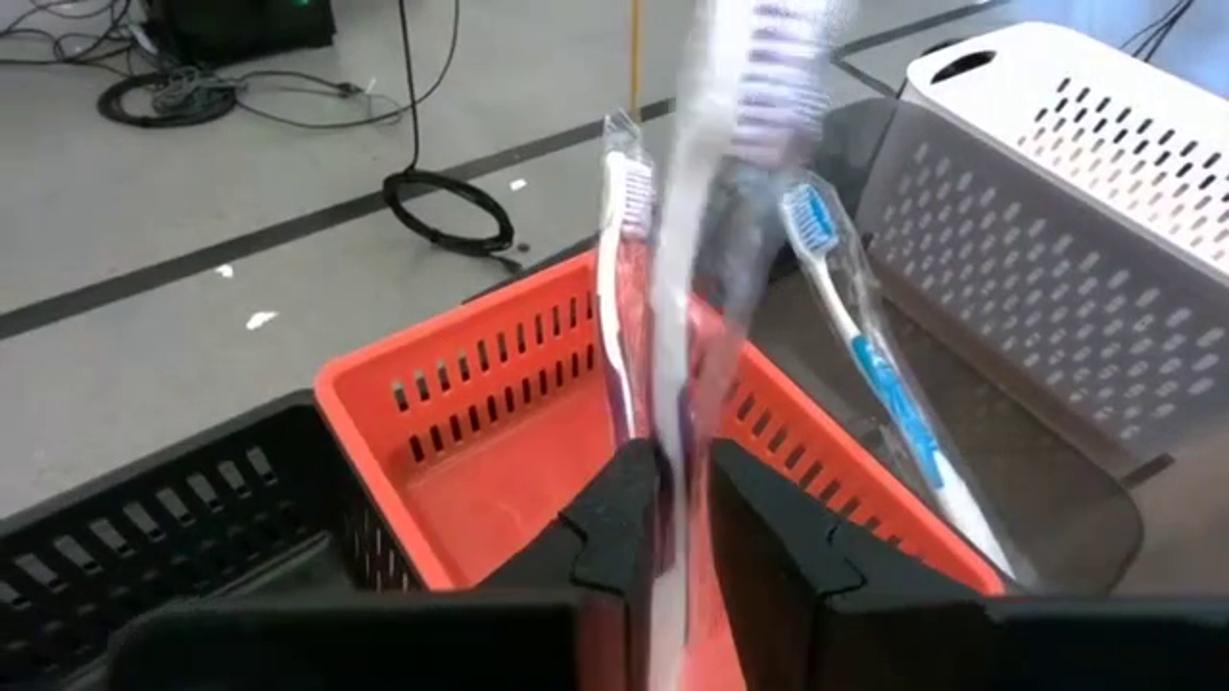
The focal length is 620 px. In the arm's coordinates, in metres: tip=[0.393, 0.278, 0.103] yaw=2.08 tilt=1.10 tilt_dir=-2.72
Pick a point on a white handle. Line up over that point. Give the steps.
White handle: at (671, 317)
Spot straight below the gripper: (677, 460)
Offset right in the image ≈ -0.005 m
Offset up in the image ≈ 0.016 m
Image right, in the arm's axes = (cos(yaw), sin(yaw)) = (cos(2.08), sin(2.08)) = (-0.487, 0.873)
Image up, in the arm's axes = (-sin(yaw), cos(yaw)) = (-0.873, -0.487)
Move = offset right × image right + offset up × image up = -0.005 × (-0.487, 0.873) + 0.016 × (-0.873, -0.487) = (-0.012, -0.012) m
New position = tip + move = (0.393, 0.278) + (-0.012, -0.012) = (0.381, 0.266) m
Distance to move = √((-0.012)² + (-0.012)²) = 0.017 m
Lined up before the move (within 0.02 m)? 0.017 < 0.02, so yes
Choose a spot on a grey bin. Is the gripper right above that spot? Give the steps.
Grey bin: at (999, 442)
Spot straight below the gripper: (677, 460)
Offset right in the image ≈ 0.162 m
Offset up in the image ≈ 0.083 m
Image right, in the arm's axes = (cos(yaw), sin(yaw)) = (cos(2.08), sin(2.08)) = (-0.487, 0.873)
Image up, in the arm's axes = (-sin(yaw), cos(yaw)) = (-0.873, -0.487)
Move = offset right × image right + offset up × image up = 0.162 × (-0.487, 0.873) + 0.083 × (-0.873, -0.487) = (-0.151, 0.101) m
New position = tip + move = (0.393, 0.278) + (-0.151, 0.101) = (0.242, 0.379) m
Distance to move = √((-0.151)² + 0.101²) = 0.182 m
Lined up (within 0.02 m)? 0.182 ≥ 0.02, so no
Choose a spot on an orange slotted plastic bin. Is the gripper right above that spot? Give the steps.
Orange slotted plastic bin: at (498, 392)
Spot straight below the gripper: (677, 460)
Offset right in the image ≈ -0.039 m
Offset up in the image ≈ 0.070 m
Image right, in the arm's axes = (cos(yaw), sin(yaw)) = (cos(2.08), sin(2.08)) = (-0.487, 0.873)
Image up, in the arm's axes = (-sin(yaw), cos(yaw)) = (-0.873, -0.487)
Move = offset right × image right + offset up × image up = -0.039 × (-0.487, 0.873) + 0.070 × (-0.873, -0.487) = (-0.042, -0.068) m
New position = tip + move = (0.393, 0.278) + (-0.042, -0.068) = (0.351, 0.210) m
Distance to move = √((-0.042)² + (-0.068)²) = 0.080 m
Lined up (within 0.02 m)? 0.080 ≥ 0.02, so no
